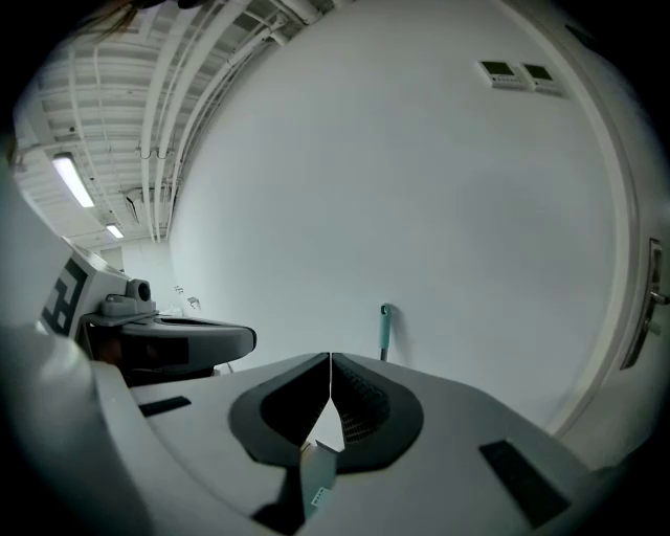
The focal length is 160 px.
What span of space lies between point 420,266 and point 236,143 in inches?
37.50

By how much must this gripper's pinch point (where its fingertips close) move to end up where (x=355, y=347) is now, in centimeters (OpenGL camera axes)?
(6.2, -15.9, -30.0)

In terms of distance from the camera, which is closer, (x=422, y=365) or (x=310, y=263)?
(x=422, y=365)

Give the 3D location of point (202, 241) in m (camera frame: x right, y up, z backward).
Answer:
(-1.008, 0.216, -0.989)

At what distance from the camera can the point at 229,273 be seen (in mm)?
756

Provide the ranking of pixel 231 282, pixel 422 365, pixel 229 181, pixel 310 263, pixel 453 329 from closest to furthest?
pixel 453 329 < pixel 422 365 < pixel 310 263 < pixel 229 181 < pixel 231 282

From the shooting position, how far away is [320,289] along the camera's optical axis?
0.436m

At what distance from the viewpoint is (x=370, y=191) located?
32.4 centimetres

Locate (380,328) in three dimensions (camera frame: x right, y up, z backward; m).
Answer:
(0.106, -0.136, -0.349)

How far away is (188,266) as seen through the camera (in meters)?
1.457

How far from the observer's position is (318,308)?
45.1 cm

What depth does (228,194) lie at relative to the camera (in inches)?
25.89

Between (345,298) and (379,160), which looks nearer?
(379,160)

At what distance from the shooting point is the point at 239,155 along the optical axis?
1.897 ft

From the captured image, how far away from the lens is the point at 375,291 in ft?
1.169

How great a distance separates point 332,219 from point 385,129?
0.809 feet

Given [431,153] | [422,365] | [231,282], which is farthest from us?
[231,282]

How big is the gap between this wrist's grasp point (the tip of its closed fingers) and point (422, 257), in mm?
271

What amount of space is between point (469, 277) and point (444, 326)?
0.112 m

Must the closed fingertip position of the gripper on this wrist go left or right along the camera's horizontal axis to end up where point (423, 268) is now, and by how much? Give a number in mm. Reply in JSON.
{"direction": "right", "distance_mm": 184}

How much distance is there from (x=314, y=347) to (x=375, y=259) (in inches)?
13.92

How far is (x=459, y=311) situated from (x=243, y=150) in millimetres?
956

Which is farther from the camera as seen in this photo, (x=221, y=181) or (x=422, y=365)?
(x=221, y=181)

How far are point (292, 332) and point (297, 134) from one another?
0.661 meters

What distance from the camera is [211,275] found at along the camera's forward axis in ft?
3.128

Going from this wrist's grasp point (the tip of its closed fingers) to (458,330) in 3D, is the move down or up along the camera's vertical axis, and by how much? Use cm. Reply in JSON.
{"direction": "down", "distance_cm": 7.3}

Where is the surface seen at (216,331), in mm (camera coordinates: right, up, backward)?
(-83, -43, -91)
